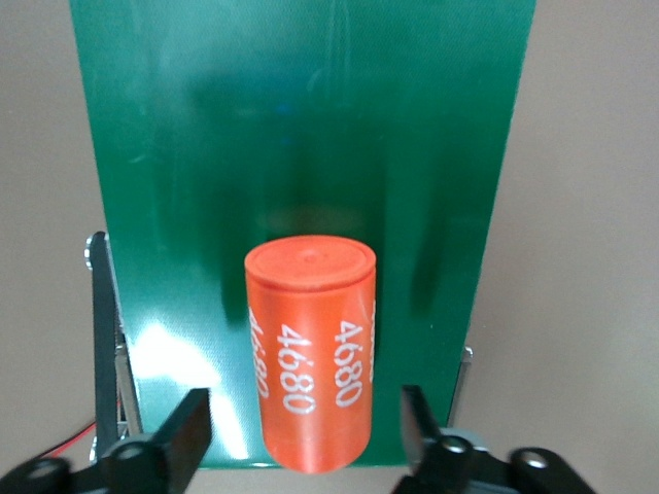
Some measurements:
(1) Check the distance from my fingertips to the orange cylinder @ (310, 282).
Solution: About 6.8 centimeters
